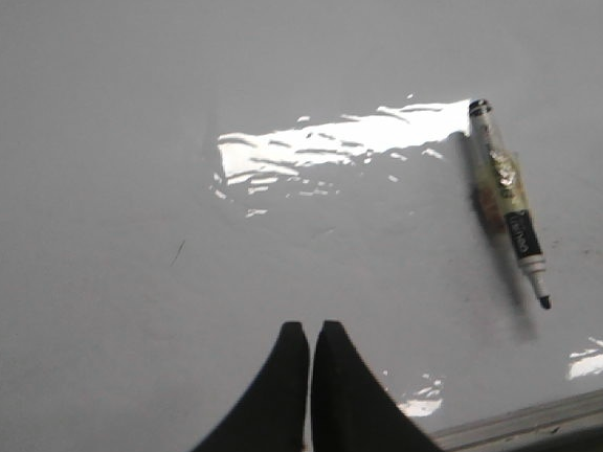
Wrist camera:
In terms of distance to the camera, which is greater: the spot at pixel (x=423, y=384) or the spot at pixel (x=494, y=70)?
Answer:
Of the spot at pixel (x=423, y=384) and the spot at pixel (x=494, y=70), the more distant from the viewpoint is the spot at pixel (x=494, y=70).
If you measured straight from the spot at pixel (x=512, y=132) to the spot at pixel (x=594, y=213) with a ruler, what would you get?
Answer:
A string stretched from the spot at pixel (x=512, y=132) to the spot at pixel (x=594, y=213) would measure 7.4 centimeters.
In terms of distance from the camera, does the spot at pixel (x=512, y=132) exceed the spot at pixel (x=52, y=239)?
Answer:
Yep
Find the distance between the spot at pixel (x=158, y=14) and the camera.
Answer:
The camera sees the spot at pixel (x=158, y=14) at a depth of 35.6 centimeters.
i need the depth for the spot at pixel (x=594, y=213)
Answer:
In this image, the depth of the spot at pixel (x=594, y=213) is roughly 33.3 centimeters.
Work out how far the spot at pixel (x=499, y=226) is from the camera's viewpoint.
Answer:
Relative to the camera, the spot at pixel (x=499, y=226) sits at a depth of 32.0 centimeters.
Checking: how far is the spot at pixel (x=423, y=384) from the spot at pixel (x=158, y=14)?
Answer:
Between the spot at pixel (x=423, y=384) and the spot at pixel (x=158, y=14), the distance is 29.5 centimeters.
